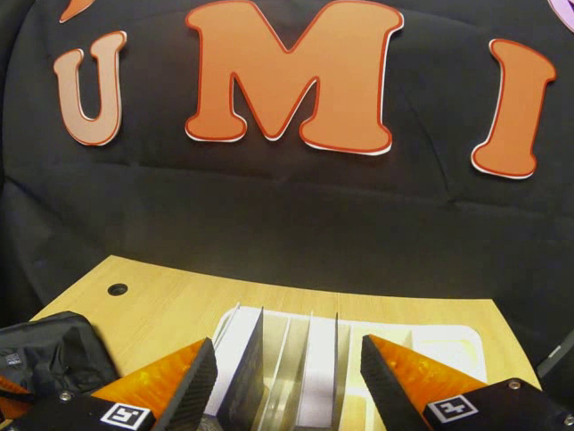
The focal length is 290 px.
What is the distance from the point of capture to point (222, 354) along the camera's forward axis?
0.743ft

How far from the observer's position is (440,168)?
0.441 m

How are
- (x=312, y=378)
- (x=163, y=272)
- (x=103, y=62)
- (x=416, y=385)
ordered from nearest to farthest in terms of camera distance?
1. (x=416, y=385)
2. (x=312, y=378)
3. (x=103, y=62)
4. (x=163, y=272)

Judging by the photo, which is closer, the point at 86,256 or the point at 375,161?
the point at 375,161

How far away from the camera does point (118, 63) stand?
0.445 m

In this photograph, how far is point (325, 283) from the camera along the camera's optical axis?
65.1 centimetres

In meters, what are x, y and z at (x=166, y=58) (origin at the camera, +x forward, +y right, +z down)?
(0.428, -0.224, -0.340)

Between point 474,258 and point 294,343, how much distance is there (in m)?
0.447

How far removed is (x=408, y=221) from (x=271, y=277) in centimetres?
35.4

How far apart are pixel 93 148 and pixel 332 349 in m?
0.713

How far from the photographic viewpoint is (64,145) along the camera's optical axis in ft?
1.948

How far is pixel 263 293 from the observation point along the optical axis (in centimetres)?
65.8

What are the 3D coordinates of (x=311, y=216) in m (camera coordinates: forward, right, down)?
(0.558, 0.048, 0.002)

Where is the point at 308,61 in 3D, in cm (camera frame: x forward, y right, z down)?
(39.3, 3.6, -27.8)

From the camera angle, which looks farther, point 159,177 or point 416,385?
point 159,177

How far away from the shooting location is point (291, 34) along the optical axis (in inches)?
14.67

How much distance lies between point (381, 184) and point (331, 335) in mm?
330

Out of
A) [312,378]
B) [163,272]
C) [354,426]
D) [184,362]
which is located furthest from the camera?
[163,272]

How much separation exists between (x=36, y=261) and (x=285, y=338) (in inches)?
38.51

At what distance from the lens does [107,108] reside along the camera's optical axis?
51.0 centimetres

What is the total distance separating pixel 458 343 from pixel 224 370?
11.17 inches

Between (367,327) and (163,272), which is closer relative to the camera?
(367,327)

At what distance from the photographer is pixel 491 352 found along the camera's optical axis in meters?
0.414
